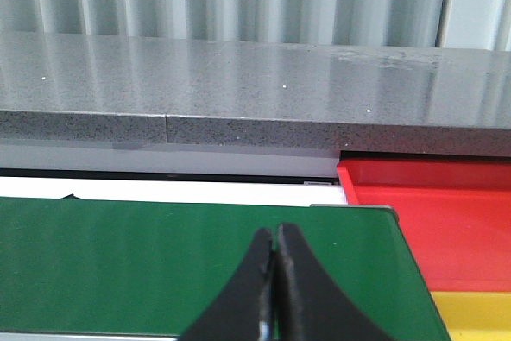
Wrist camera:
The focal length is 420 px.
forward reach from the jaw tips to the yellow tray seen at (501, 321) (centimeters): 17.3
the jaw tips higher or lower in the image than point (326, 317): higher
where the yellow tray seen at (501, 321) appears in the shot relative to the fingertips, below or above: below
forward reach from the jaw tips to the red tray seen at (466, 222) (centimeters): 33.0
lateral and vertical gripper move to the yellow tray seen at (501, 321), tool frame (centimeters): right by 17.7, down by 18.2
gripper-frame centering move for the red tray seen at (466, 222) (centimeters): right by 21.5, down by 18.6
